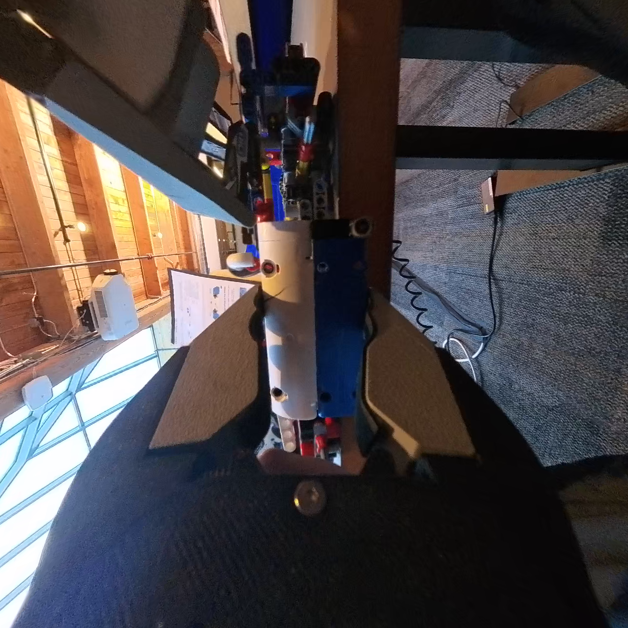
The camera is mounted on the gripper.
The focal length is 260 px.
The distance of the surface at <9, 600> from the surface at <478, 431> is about 842.6 cm.
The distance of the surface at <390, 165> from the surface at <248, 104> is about 7.8 cm.
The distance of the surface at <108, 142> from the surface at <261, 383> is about 8.7 cm.
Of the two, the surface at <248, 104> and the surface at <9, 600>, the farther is the surface at <9, 600>.
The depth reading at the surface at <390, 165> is 14.2 cm.
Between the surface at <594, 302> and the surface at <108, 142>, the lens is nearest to the surface at <108, 142>.
